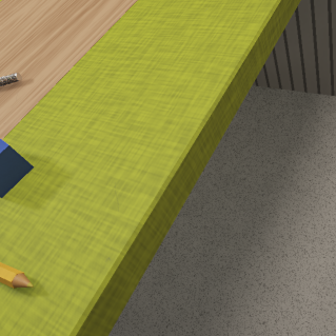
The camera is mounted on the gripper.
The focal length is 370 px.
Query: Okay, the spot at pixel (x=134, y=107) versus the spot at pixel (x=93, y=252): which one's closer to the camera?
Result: The spot at pixel (x=93, y=252).
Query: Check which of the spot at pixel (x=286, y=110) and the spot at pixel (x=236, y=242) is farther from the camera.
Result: The spot at pixel (x=286, y=110).
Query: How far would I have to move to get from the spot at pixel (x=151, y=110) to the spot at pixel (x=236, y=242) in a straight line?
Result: 96.7 cm.
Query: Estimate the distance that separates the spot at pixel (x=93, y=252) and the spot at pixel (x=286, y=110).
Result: 132.2 cm.
